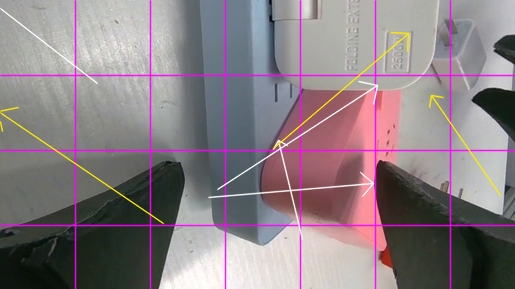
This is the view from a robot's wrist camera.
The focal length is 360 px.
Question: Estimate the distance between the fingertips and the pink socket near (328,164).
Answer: Roughly 32 millimeters

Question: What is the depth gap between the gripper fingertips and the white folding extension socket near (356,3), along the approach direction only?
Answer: Roughly 18 millimeters

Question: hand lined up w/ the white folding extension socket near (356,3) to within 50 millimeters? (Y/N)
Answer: N

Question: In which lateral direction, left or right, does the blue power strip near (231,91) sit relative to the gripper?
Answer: Left

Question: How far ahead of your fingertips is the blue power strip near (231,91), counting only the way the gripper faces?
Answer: Roughly 10 millimeters

